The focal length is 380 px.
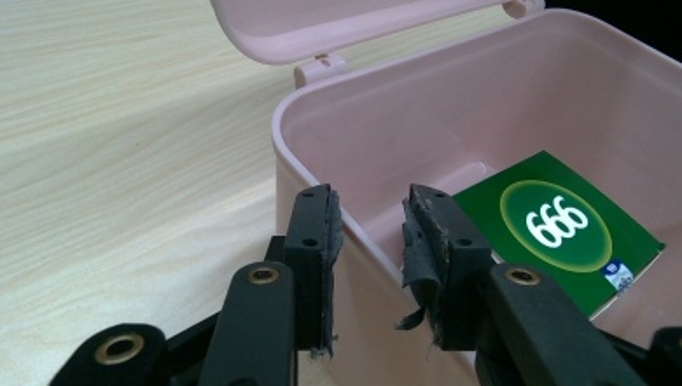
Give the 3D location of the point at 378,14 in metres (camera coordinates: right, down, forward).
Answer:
(0.016, -0.078, 0.165)

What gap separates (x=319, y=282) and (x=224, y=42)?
1.167ft

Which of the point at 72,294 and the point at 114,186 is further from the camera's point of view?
the point at 114,186

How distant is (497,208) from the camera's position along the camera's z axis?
7.05 inches

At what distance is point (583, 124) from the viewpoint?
246mm

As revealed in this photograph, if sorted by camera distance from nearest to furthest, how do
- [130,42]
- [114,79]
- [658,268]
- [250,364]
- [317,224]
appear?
[250,364]
[317,224]
[658,268]
[114,79]
[130,42]

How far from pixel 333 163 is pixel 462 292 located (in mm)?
112

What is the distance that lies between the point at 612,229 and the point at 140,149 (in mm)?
292

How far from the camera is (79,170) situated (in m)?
0.249

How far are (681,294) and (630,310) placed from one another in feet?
0.088

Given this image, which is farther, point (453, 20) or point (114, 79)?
point (453, 20)

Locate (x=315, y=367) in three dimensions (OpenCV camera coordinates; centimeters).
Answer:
(-1.3, 9.0, 19.3)

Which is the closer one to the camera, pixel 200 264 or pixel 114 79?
pixel 200 264

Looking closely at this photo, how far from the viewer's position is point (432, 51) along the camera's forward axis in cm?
17.2

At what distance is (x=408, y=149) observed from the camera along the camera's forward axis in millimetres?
215

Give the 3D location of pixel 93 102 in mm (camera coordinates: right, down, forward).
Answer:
(-192, -70, 290)

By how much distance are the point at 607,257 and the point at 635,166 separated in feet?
0.318

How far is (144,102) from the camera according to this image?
0.983 ft

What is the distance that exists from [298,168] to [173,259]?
0.153 m

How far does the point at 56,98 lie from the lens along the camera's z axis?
28.7 centimetres

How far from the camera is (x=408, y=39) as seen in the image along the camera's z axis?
1.413ft

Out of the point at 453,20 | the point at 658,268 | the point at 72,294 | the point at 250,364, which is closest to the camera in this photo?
the point at 250,364

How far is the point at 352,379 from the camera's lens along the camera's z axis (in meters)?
0.165
